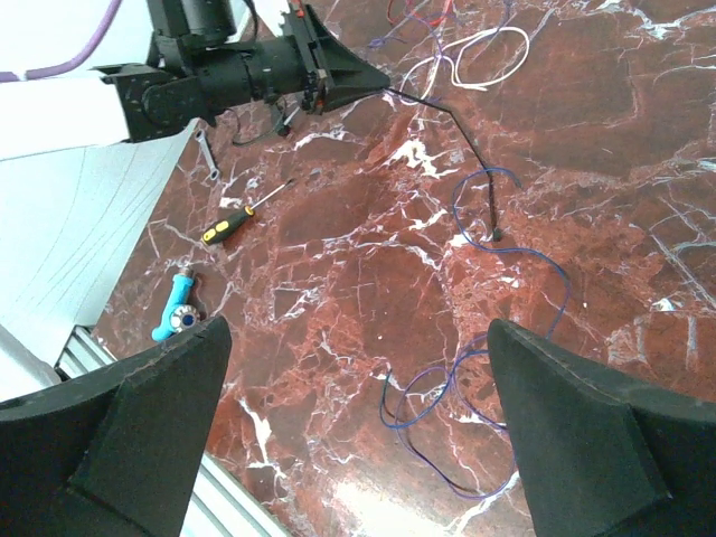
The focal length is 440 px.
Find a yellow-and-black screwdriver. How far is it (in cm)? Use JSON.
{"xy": [219, 232], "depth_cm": 60.1}
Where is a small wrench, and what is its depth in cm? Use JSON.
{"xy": [199, 134], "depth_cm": 75.4}
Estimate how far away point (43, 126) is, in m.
0.350
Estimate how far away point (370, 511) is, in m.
0.380
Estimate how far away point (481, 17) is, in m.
0.497
